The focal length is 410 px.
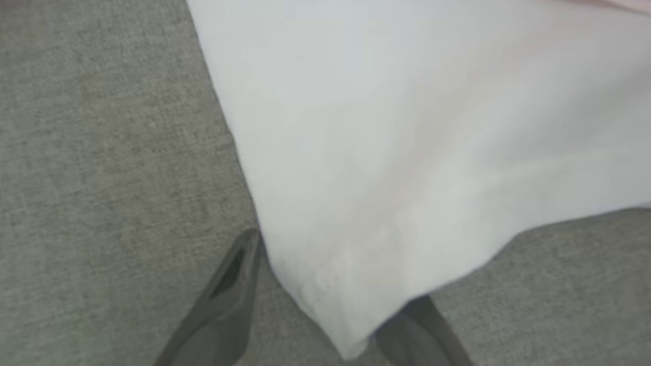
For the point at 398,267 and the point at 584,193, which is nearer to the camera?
the point at 398,267

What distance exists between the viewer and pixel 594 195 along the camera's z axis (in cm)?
10.2

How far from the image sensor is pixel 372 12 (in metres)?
0.105

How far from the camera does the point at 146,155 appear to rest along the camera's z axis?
3.76 inches

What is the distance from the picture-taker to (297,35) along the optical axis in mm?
101

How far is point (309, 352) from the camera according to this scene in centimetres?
9.2

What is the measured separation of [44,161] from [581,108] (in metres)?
0.130

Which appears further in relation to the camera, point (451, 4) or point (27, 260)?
point (451, 4)

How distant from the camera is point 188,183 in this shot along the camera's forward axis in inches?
3.74

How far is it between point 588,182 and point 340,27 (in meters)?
0.073

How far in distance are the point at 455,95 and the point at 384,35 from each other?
0.95 inches

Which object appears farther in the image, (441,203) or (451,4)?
(451,4)

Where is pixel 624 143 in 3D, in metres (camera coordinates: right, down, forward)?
(0.076, -0.010, 0.104)

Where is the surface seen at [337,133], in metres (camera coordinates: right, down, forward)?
(0.003, -0.012, 0.096)

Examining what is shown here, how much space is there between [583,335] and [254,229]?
0.284 feet

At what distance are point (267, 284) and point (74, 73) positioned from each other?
0.071 meters

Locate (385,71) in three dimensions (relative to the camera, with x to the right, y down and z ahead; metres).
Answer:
(0.015, -0.027, 0.101)

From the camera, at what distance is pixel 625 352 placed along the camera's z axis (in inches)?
4.04

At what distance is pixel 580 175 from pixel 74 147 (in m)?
0.124

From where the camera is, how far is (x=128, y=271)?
0.297 ft

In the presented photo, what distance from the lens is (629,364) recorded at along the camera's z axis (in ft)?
0.336
